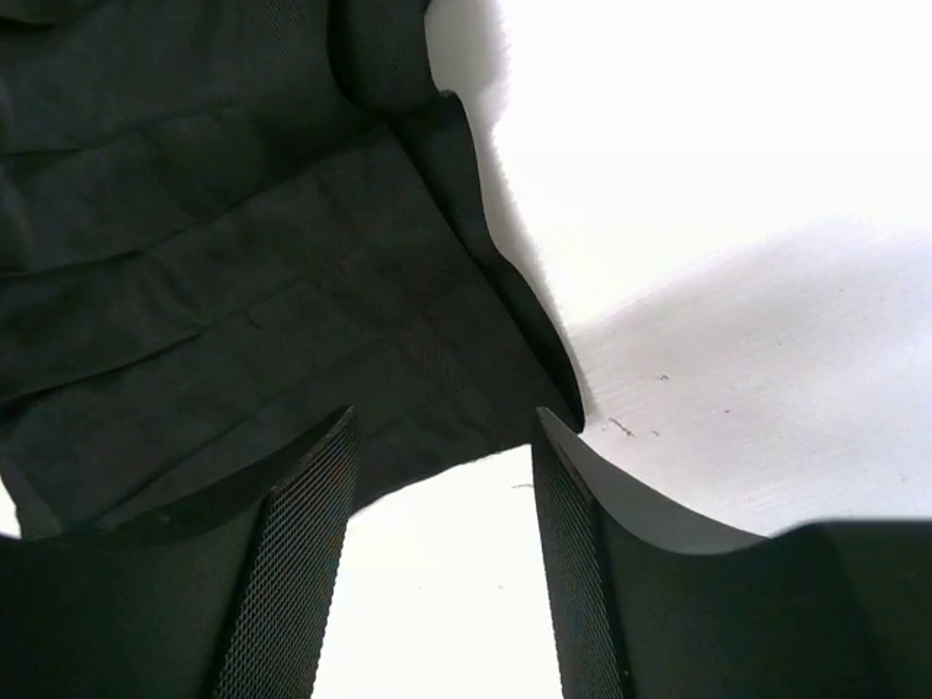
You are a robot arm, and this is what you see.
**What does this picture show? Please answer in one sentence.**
It shows a folded, wrinkled black cloth on a white surface, seen from above between the two dark fingers of a gripper.

**gripper to the clothing at [220, 248]: go left or go right? Answer in a sentence.**
In the photo, the clothing at [220, 248] is found to the left of the gripper.

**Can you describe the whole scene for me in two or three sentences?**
A piece of black, creased fabric is spread over a bright white surface, filling much of the upper left. Two dark gripper fingers with ridged inner faces reach in from the bottom corners. The right side of the surface is mostly bare, with a soft grey shadow and a few small dark marks or specks.

**What forward advance puts the fingertips level with the clothing at [220, 248], in centimetres? Answer in a sentence.**
The axial distance from the jaws to the clothing at [220, 248] is 13.3 cm.

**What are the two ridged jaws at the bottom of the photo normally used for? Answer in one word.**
Gripping

